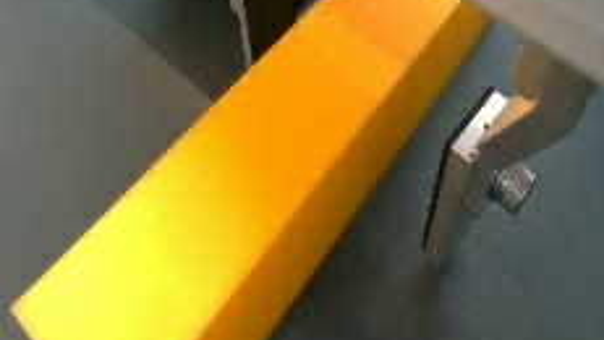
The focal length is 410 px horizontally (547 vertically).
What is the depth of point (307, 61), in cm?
12.7
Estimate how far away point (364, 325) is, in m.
0.13
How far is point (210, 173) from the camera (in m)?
0.11
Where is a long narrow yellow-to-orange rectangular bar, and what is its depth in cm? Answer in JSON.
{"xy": [152, 317], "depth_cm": 9.3}
